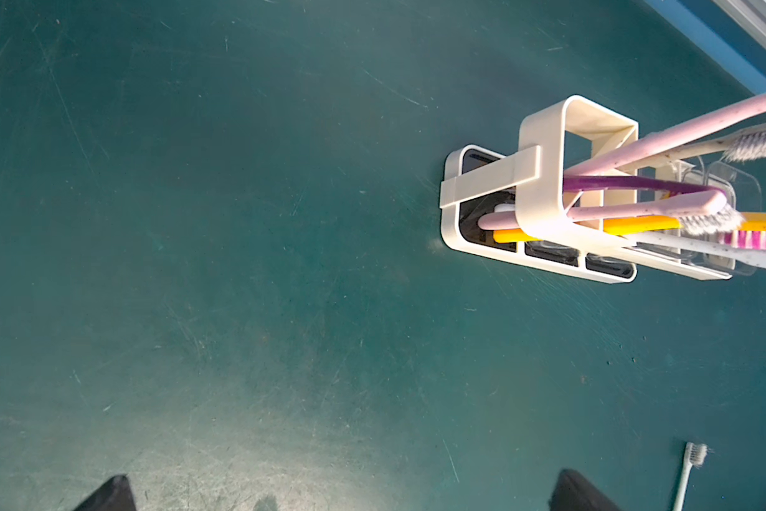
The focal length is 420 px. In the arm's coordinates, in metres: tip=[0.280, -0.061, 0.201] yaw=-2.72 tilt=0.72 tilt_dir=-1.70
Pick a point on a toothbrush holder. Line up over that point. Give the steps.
Toothbrush holder: at (490, 175)
Where the gripper would land: (218, 367)
Error right in the image ≈ 0.171 m
Error up in the image ≈ 0.118 m
Image right, in the arm's axes = (cos(yaw), sin(yaw)) = (cos(-2.72), sin(-2.72)) = (-0.912, -0.409)
Image up, in the arm's axes = (-sin(yaw), cos(yaw)) = (0.409, -0.912)
Move = error right · image right + error up · image up = 0.171 · (-0.912, -0.409) + 0.118 · (0.409, -0.912) = (-0.108, -0.178) m
Goal = tip + move = (0.280, -0.061) + (-0.108, -0.178) = (0.172, -0.239) m
Distance to move = √((-0.108)² + (-0.178)²) = 0.208 m
Lined up before the move (within 0.02 m)? 0.208 ≥ 0.02, so no
